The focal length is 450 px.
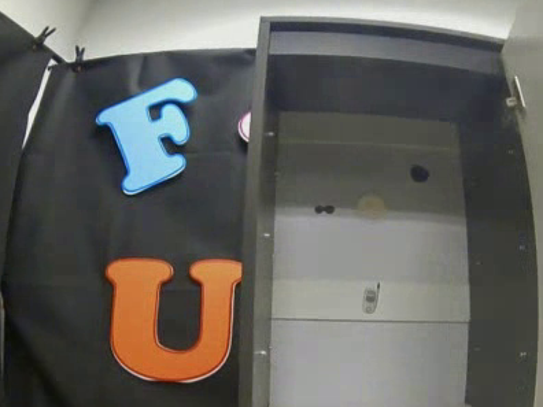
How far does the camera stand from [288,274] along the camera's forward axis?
0.685m

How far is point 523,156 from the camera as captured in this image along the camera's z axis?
51.2cm

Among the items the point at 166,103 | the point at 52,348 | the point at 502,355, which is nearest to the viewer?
the point at 502,355

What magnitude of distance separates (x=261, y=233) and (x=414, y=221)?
0.328 metres

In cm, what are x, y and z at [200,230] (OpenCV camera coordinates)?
(-15.1, 6.4, 93.5)

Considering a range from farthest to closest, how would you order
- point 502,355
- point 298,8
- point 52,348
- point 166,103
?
1. point 298,8
2. point 166,103
3. point 52,348
4. point 502,355

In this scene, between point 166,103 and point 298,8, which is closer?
point 166,103

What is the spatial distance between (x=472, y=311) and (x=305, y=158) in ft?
1.335

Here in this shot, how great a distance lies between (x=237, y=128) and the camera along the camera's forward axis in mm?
1067

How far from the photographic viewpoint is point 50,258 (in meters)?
0.889

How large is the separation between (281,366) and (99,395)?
432 mm

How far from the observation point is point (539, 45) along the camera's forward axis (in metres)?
0.460

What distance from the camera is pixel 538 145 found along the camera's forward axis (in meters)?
0.472

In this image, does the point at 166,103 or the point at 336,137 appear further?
the point at 166,103

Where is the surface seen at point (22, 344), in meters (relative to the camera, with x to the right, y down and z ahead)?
(-0.554, 0.314, 0.807)

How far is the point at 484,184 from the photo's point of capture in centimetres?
64.1

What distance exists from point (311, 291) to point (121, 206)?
20.79 inches

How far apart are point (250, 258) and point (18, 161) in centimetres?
79.4

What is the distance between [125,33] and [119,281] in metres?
1.390

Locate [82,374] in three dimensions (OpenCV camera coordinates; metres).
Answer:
(-0.405, 0.384, 0.795)

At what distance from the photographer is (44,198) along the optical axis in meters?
0.946

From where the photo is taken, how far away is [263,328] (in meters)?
0.525

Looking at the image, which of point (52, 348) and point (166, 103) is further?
point (166, 103)
